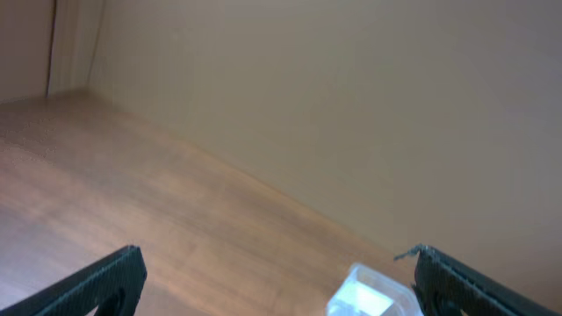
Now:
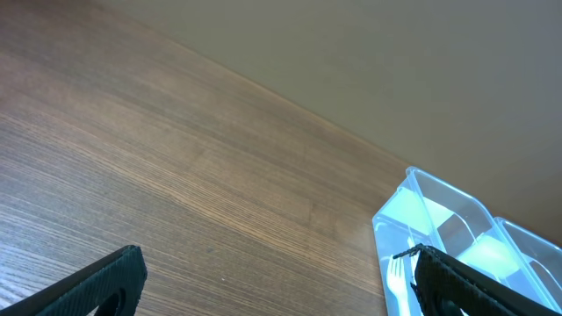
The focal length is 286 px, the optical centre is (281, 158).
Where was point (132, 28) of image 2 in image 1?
[150, 131]
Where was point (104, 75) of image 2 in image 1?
[126, 180]
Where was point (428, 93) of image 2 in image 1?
[383, 191]
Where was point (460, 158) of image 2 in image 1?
[416, 243]
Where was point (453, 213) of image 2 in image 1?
[392, 302]
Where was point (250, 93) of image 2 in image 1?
[240, 185]
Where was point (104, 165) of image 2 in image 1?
hidden
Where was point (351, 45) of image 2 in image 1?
[321, 152]
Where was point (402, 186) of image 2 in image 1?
[348, 280]
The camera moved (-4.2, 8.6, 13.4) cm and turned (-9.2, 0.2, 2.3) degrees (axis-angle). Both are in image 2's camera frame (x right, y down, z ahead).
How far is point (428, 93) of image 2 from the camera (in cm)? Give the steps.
Match in image 1: (383, 191)
Lens distortion: small
With the camera's turn undone = (383, 191) rotated by (9.2, -0.2, -2.3) degrees = (382, 141)
Shift in y = 141 − 93 = 48 px
Pixels from centre = 141 − 158 = -17 px
Depth = (focal length × move down − pixels from centre × move ahead) ÷ shift = (286 × 8.6 − (-17) × 13.4) ÷ 48 = (2459.6 − (-227.8)) ÷ 48 = 2687.4 ÷ 48 = 56.0 cm
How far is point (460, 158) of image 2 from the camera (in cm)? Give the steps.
Match in image 1: (416, 243)
Lens distortion: small
With the camera's turn undone = (416, 243) rotated by (9.2, -0.2, -2.3) degrees = (413, 190)
Shift in x = 413 − 460 = -47 px
Pixels from centre = 413 − 281 = 132 px
Depth = (focal length × move right − pixels from centre × move ahead) ÷ shift = (286 × (-4.2) − 132 × 13.4) ÷ (-47) = (-1201.2 − 1768.8) ÷ (-47) = -2970 ÷ (-47) = 63.2 cm
